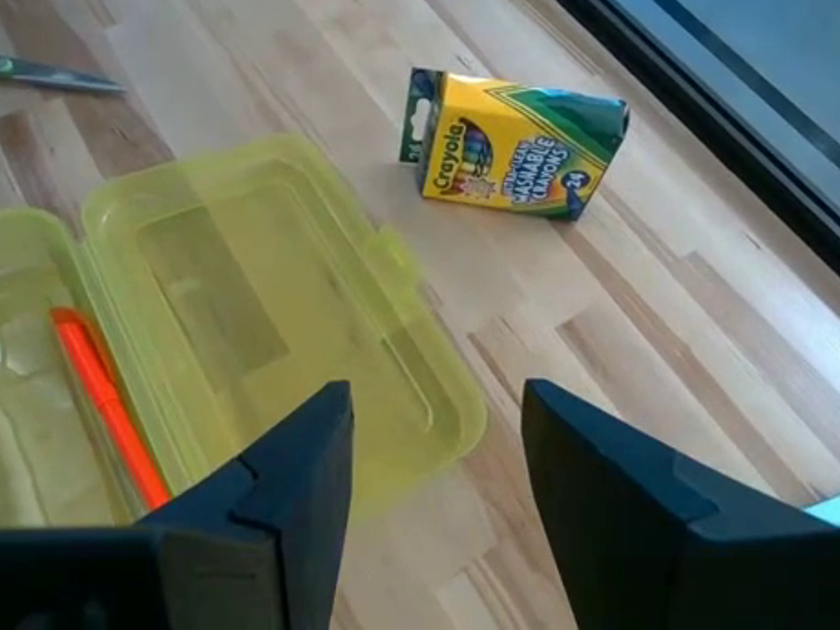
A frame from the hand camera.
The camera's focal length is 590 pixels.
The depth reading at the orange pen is 0.306 meters.
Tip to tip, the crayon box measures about 0.121 meters.
